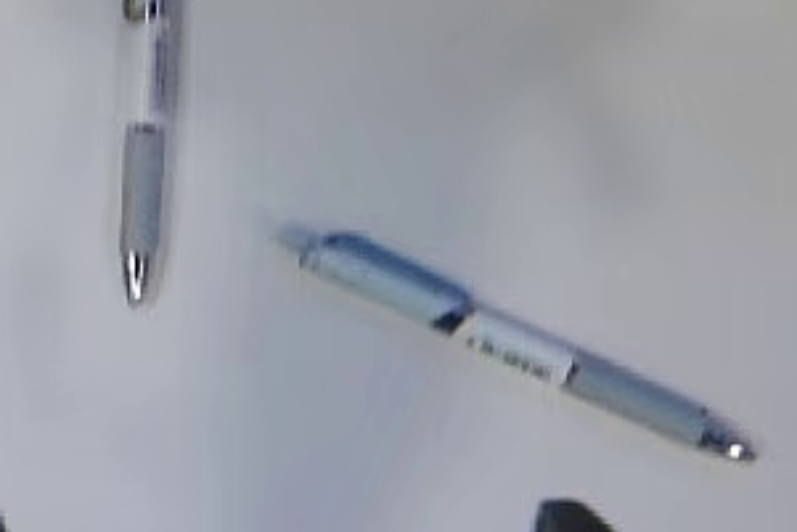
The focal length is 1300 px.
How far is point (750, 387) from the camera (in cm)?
36.9
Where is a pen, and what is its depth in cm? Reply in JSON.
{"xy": [350, 260], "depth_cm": 37.6}
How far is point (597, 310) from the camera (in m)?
0.376
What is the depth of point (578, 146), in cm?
38.1
